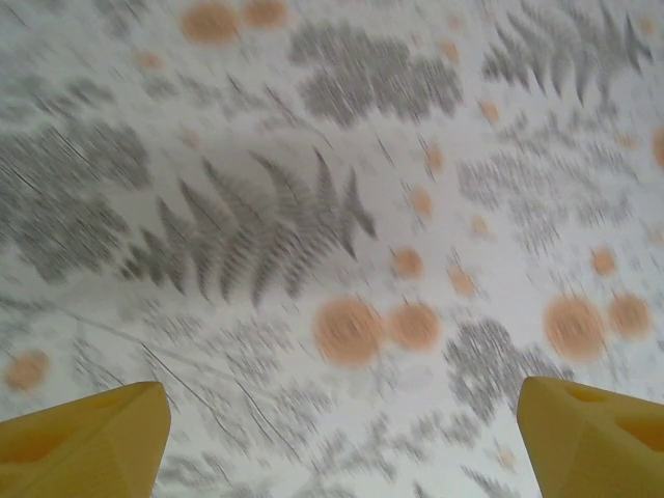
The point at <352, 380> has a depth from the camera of 23.4 centimeters.
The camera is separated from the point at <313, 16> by 30.3 centimeters.
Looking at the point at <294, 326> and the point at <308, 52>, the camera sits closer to the point at <294, 326>.
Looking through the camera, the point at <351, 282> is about 24.9 centimeters away.
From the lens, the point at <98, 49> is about 27.4 centimeters away.
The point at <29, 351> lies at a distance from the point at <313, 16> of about 28.9 centimeters.
